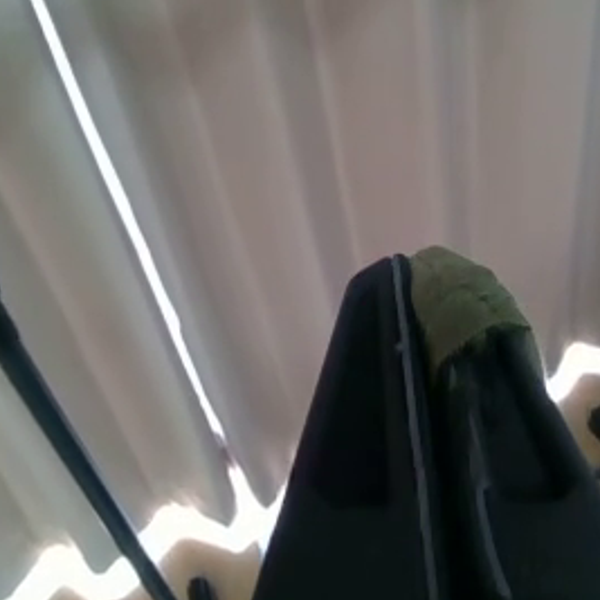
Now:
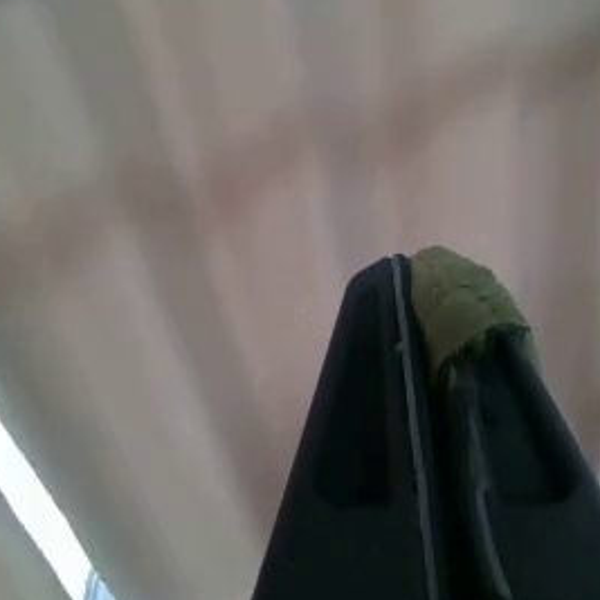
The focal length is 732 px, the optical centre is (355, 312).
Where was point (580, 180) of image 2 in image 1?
out of view
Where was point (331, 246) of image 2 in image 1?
[431, 55]
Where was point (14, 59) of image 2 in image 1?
out of view
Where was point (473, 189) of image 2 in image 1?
[559, 16]
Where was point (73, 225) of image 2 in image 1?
[211, 14]
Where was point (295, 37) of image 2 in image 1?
out of view
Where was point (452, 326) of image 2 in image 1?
on the gripper
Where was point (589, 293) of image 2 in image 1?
out of view
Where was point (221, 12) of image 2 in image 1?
out of view
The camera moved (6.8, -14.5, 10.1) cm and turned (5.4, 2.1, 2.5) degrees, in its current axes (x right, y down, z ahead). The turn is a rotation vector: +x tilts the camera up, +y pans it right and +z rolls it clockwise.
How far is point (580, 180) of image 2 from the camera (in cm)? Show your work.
Same point in image 1: out of view, so can't triangulate
Depth by eye ≈ 89.3 cm
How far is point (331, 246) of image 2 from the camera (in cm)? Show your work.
Same point in image 1: (431, 55)
Lens distortion: small
Corrected for the turn = (431, 55) rotated by (-5.4, -2.1, -2.5) degrees = (393, 128)
Parallax in y = 128 - 246 = -118 px
Pixels from centre = 128 - 312 = -184 px
Depth = (focal length * move down - pixels from centre * move ahead) / parallax = (732 * (-14.5) - (-184) * 10.1) / (-118) = (-10614 - (-1858.4)) / (-118) = -8755.6 / (-118) = 74.2 cm
